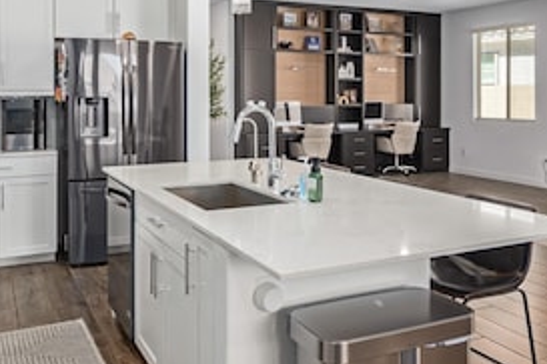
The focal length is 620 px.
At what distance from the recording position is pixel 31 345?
11.3ft

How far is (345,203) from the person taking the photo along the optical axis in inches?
105

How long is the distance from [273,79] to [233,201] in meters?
6.44

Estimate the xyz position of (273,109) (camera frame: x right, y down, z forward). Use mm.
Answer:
(0, -1128, 9324)

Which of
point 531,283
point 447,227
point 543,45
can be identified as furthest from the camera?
point 543,45

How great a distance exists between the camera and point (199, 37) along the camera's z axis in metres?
5.10

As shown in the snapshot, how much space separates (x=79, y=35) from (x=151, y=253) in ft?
9.17

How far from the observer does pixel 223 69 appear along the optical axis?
8.97 metres

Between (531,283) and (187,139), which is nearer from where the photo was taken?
(531,283)

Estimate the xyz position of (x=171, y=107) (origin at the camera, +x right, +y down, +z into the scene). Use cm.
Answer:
(-83, -62, 501)

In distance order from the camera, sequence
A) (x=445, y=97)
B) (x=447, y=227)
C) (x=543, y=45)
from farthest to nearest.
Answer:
(x=445, y=97)
(x=543, y=45)
(x=447, y=227)

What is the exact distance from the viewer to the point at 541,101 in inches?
347

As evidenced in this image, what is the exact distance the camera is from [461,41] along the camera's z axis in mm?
10096

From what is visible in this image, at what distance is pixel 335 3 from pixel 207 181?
685cm

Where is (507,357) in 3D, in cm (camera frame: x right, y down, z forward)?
(118, 86, 329)

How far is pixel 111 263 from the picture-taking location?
365 centimetres

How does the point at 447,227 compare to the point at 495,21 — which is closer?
the point at 447,227

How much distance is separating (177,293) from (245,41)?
7.04 m

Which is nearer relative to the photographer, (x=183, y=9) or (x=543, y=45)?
(x=183, y=9)

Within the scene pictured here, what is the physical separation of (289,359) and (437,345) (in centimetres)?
48

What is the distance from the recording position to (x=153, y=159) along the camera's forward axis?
5.00m

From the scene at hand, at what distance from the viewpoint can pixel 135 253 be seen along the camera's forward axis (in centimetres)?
319

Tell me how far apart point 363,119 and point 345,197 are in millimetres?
7549
